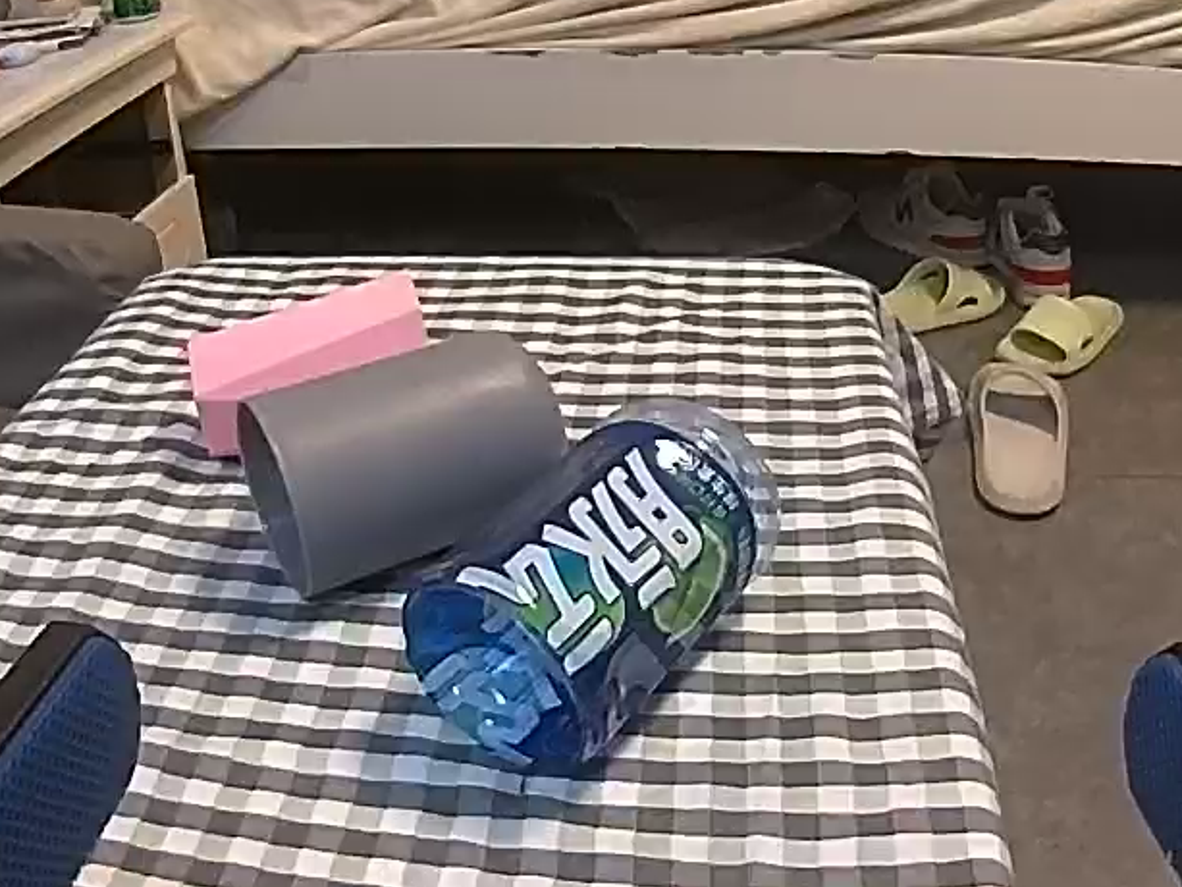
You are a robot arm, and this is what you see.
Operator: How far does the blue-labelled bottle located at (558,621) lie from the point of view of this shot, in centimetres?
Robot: 30.0 centimetres.
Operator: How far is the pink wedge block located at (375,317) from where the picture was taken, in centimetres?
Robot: 46.2 centimetres.
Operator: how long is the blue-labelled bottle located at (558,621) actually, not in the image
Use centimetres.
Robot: 12.3 centimetres.
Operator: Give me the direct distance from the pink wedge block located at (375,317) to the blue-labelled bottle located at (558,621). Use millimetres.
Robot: 197 millimetres.
